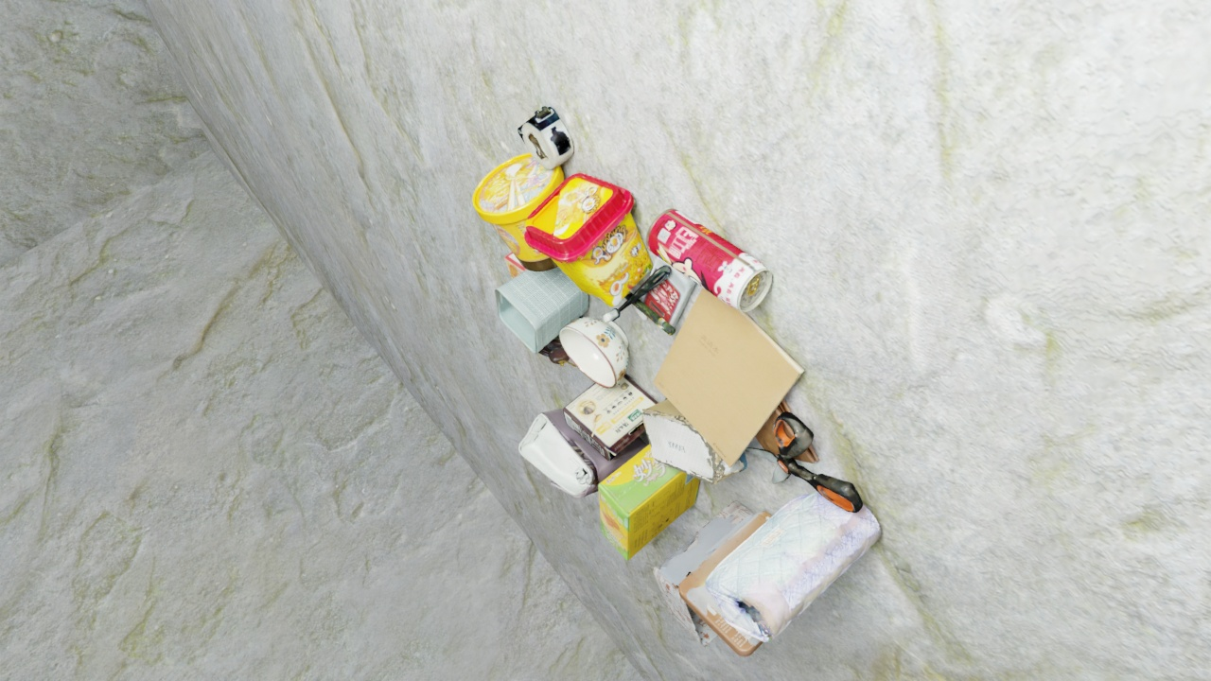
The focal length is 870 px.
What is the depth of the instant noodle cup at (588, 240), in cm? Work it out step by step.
Opposite edges: (551, 194), (646, 275)
True span across the line of sight ≈ 14.8 cm
Span in the image = √((646 − 551)² + (275 − 194)²) = 125 px
Depth = focal length × true span / span in the image = 870 × 14.8 / 125 = 103.0 cm
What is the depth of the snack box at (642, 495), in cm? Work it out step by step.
Opposite edges: (616, 549), (699, 479)
True span across the line of sight ≈ 16.9 cm
Span in the image = √((699 − 616)² + (549 − 479)²) = 109 px
Depth = focal length × true span / span in the image = 870 × 16.9 / 109 = 134.9 cm
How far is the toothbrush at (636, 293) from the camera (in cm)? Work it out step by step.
Opposite edges: (603, 320), (670, 266)
True span across the line of sight ≈ 10.5 cm
Span in the image = √((670 − 603)² + (320 − 266)²) = 86 px
Depth = focal length × true span / span in the image = 870 × 10.5 / 86 = 106.2 cm
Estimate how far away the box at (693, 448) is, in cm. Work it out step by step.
Opposite edges: (644, 410), (732, 475)
True span across the line of sight ≈ 15.0 cm
Span in the image = √((732 − 644)² + (475 − 410)²) = 109 px
Depth = focal length × true span / span in the image = 870 × 15.0 / 109 = 119.7 cm
